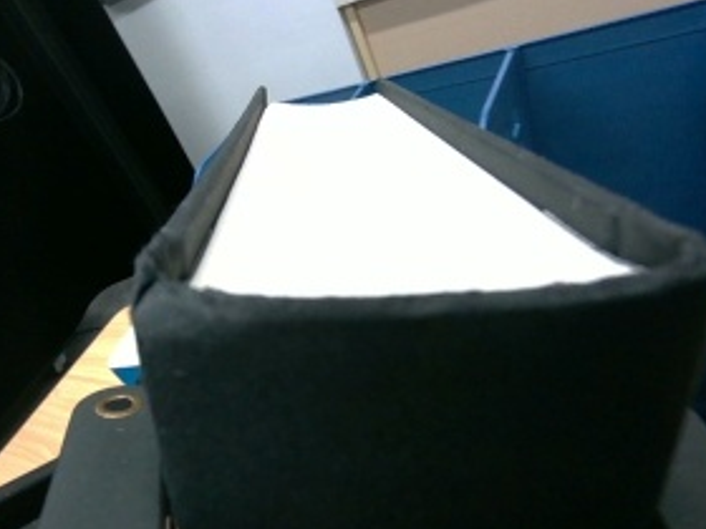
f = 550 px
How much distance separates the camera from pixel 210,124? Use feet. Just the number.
5.8
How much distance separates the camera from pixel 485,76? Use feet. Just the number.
1.0
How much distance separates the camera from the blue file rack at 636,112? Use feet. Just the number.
0.9
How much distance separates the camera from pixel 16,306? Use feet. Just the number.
5.1
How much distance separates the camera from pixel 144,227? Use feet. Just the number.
5.8
